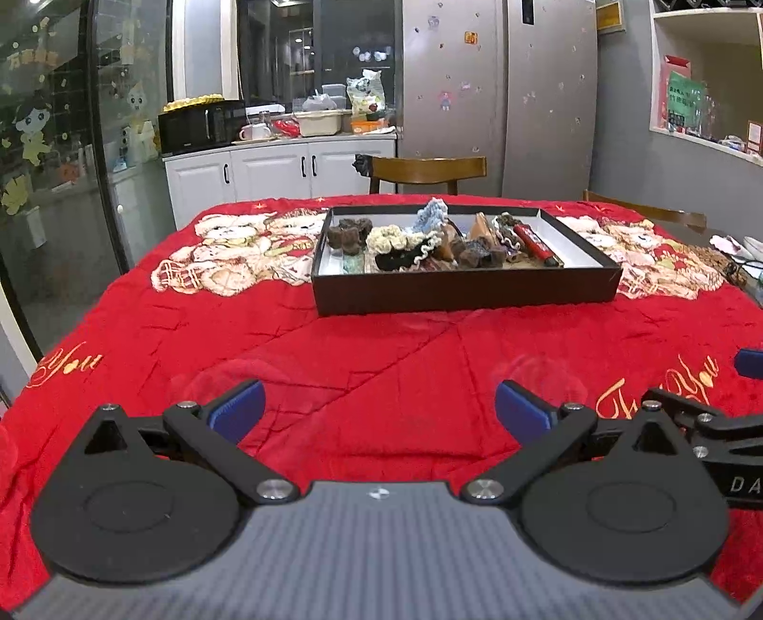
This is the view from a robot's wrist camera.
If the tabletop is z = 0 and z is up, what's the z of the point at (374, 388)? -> 0 mm
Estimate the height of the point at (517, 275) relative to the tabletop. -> 33 mm
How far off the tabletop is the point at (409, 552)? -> 124 mm
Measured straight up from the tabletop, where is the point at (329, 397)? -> 0 mm
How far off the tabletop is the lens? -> 180 mm
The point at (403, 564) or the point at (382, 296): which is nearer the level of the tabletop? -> The point at (382, 296)
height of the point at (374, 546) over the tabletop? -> 124 mm
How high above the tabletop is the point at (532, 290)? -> 17 mm
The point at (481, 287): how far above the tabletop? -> 22 mm
